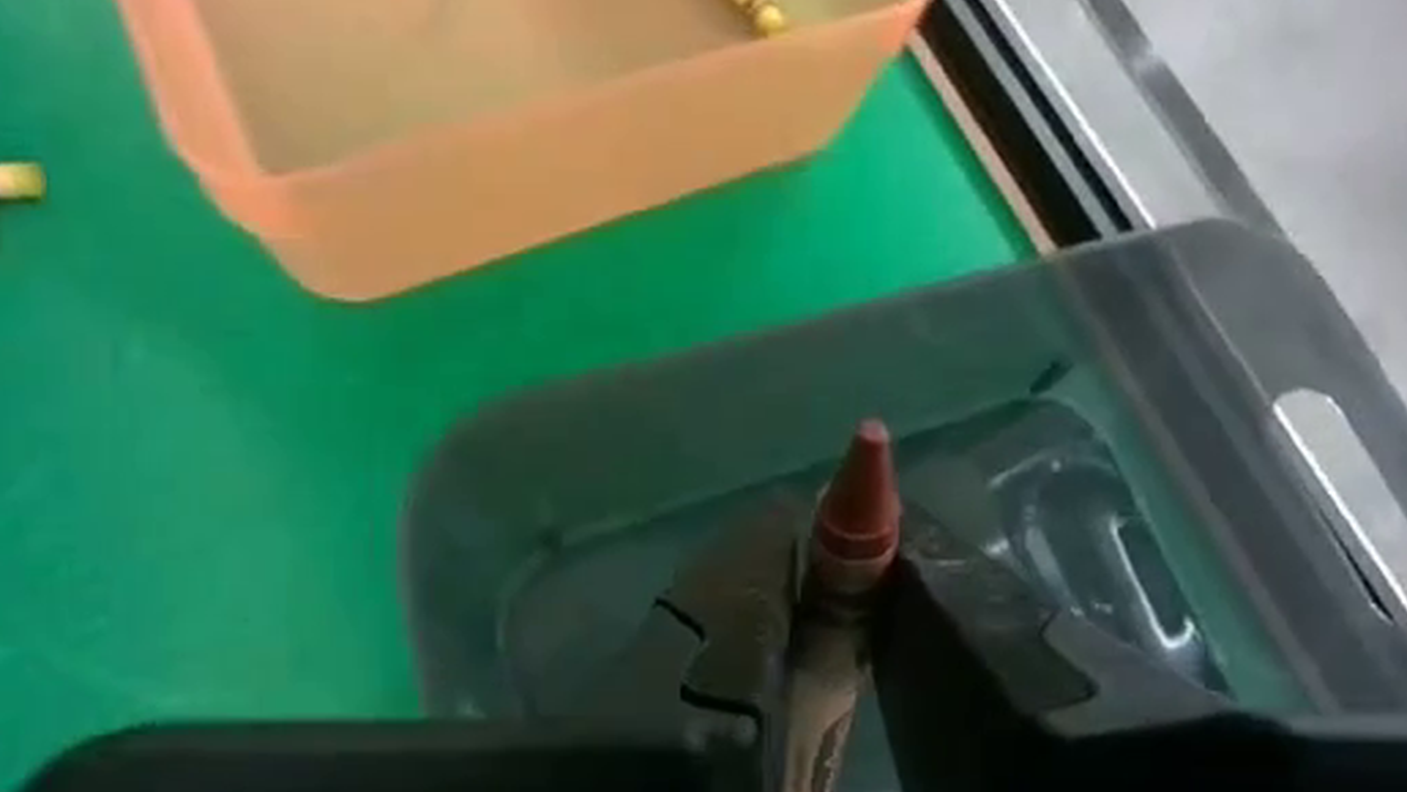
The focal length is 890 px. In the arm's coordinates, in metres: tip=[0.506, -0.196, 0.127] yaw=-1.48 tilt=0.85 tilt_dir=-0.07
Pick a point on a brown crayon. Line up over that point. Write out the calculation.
Brown crayon: at (848, 520)
Where the gripper would land: (849, 537)
Error right in the picture ≈ -0.006 m
Error up in the picture ≈ -0.004 m
Picture right, in the arm's axes = (cos(yaw), sin(yaw)) = (cos(-1.48), sin(-1.48)) = (0.091, -0.996)
Picture up, in the arm's axes = (-sin(yaw), cos(yaw)) = (0.996, 0.091)
Move = error right * picture right + error up * picture up = -0.006 * (0.091, -0.996) + (-0.004) * (0.996, 0.091) = (-0.005, 0.006) m
Goal = tip + move = (0.506, -0.196) + (-0.005, 0.006) = (0.501, -0.190) m
Length of the move = sqrt((-0.005)^2 + 0.006^2) = 0.008 m
Already lined up (within 0.02 m)? 0.008 < 0.02, so yes
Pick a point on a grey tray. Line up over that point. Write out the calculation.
Grey tray: at (1206, 451)
Where the gripper would land: (849, 537)
Error right in the picture ≈ 0.123 m
Error up in the picture ≈ 0.058 m
Picture right, in the arm's axes = (cos(yaw), sin(yaw)) = (cos(-1.48), sin(-1.48)) = (0.091, -0.996)
Picture up, in the arm's axes = (-sin(yaw), cos(yaw)) = (0.996, 0.091)
Move = error right * picture right + error up * picture up = 0.123 * (0.091, -0.996) + 0.058 * (0.996, 0.091) = (0.069, -0.117) m
Goal = tip + move = (0.506, -0.196) + (0.069, -0.117) = (0.575, -0.313) m
Length of the move = sqrt(0.069^2 + (-0.117)^2) = 0.136 m
Already lined up (within 0.02 m)? 0.136 >= 0.02, so no
